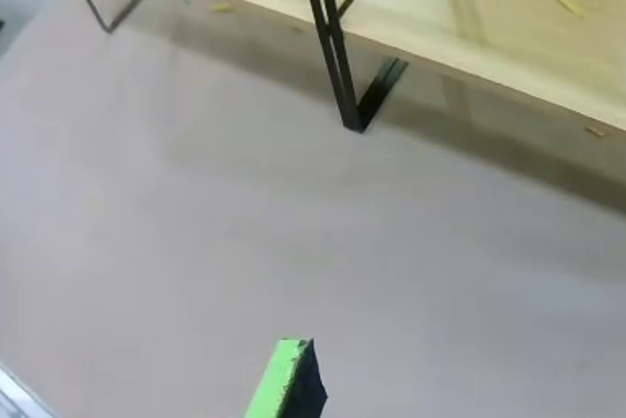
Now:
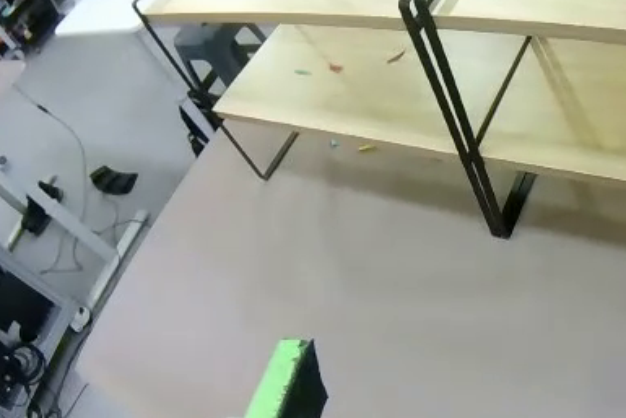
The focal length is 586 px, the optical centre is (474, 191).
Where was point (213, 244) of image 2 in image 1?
[44, 101]
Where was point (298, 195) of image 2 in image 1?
[140, 55]
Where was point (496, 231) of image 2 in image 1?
[349, 123]
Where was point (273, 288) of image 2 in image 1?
[97, 157]
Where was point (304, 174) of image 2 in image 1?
[152, 31]
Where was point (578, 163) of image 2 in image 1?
[454, 56]
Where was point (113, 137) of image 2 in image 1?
out of view
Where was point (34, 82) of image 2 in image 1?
out of view
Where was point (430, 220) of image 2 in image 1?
[277, 99]
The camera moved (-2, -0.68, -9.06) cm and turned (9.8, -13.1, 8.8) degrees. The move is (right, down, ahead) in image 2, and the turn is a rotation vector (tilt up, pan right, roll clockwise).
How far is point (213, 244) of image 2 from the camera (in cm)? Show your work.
Match in image 1: (44, 101)
Lens distortion: too large to triangulate
Depth by eye ≈ 83.7 cm
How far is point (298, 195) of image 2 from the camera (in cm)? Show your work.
Match in image 1: (140, 55)
Lens distortion: too large to triangulate
Depth by eye ≈ 85.1 cm
